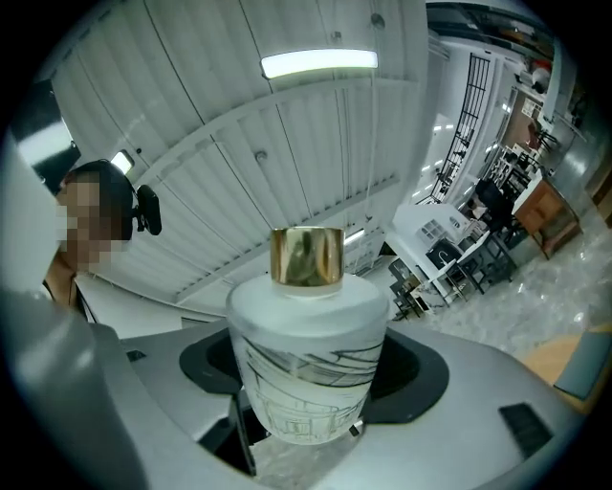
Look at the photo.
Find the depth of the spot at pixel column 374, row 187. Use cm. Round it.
265 cm

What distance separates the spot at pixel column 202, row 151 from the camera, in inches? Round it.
43 in

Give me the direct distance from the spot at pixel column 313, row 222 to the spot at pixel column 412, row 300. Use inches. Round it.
158 in

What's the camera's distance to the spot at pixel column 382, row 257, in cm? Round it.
625 cm

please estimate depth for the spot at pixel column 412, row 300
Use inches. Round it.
150 in

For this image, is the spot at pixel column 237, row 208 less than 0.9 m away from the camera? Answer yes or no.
no

